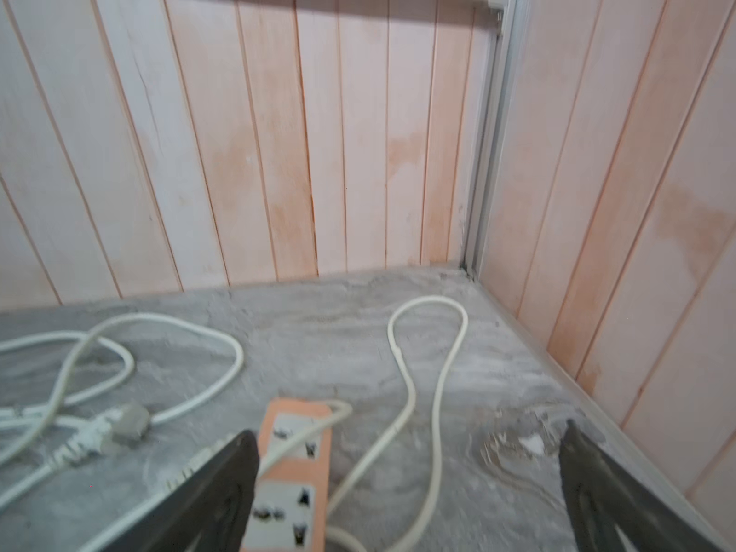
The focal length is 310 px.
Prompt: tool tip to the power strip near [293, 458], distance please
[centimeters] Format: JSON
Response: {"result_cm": 14.2}

